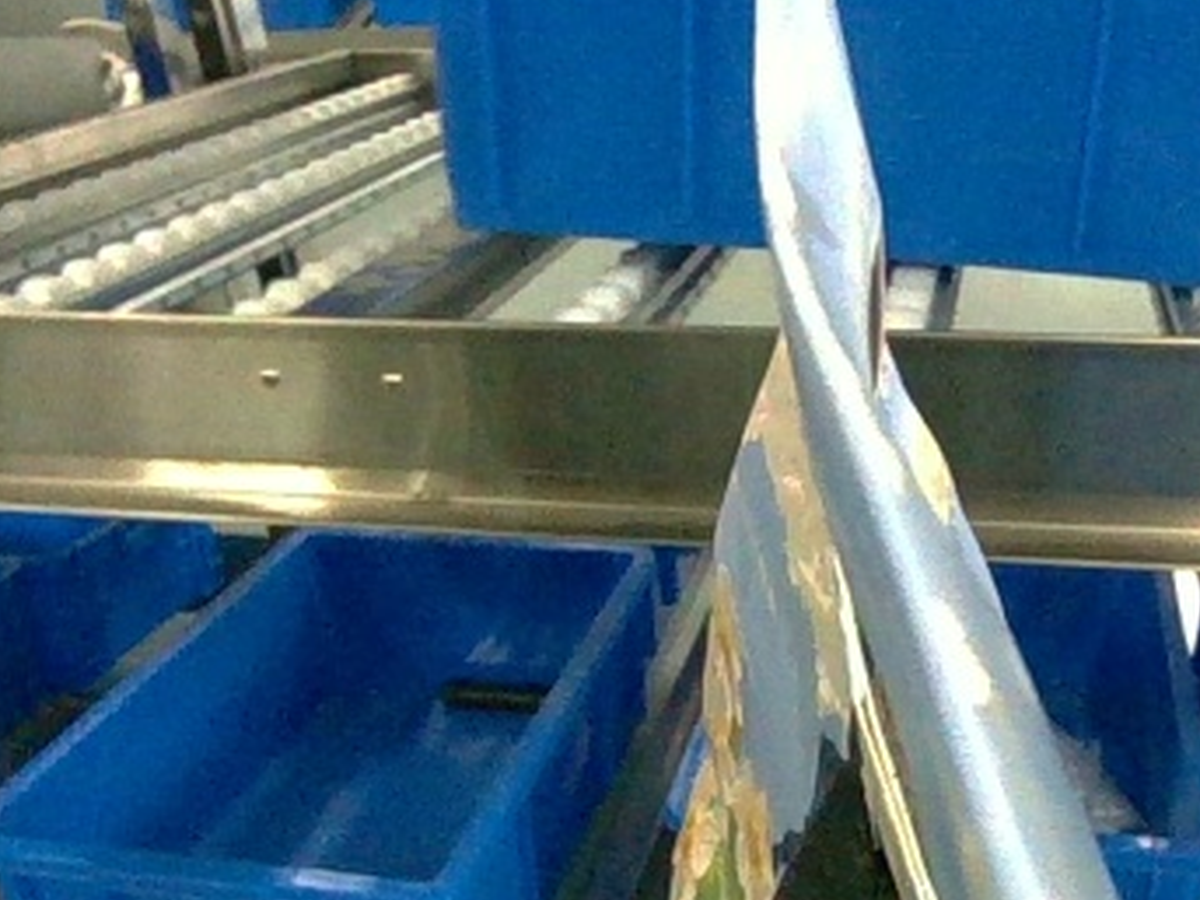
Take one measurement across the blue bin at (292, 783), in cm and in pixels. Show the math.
Physical size ~ 38.6 cm
Edge pixels: (48, 753), (586, 820)
Size in pixels = sqrt((586 - 48)**2 + (820 - 753)**2) = 542 px
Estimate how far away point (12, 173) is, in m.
1.010
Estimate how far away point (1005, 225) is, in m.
0.647
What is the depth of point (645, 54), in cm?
64.0
